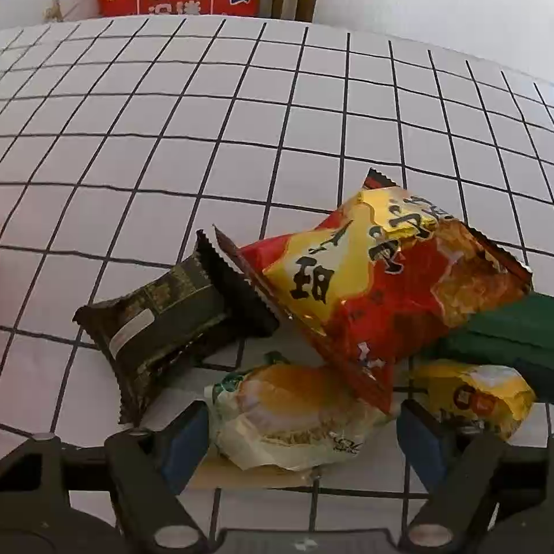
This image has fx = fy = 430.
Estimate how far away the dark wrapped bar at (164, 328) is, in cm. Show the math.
True size ≈ 6.4 cm
Edges: (111, 365), (244, 275)
Apparent size = √((244 - 111)² + (365 - 275)²) = 161 px
Depth = focal length · true size / apparent size = 430 · 6.4 / 161 = 17.1 cm
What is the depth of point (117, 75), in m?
0.276
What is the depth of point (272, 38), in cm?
31.6
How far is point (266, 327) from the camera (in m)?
0.174
